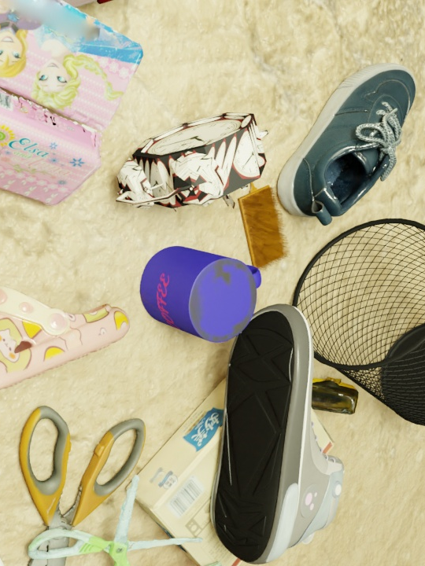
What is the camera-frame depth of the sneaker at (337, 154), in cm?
78.9
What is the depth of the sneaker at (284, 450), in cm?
73.8
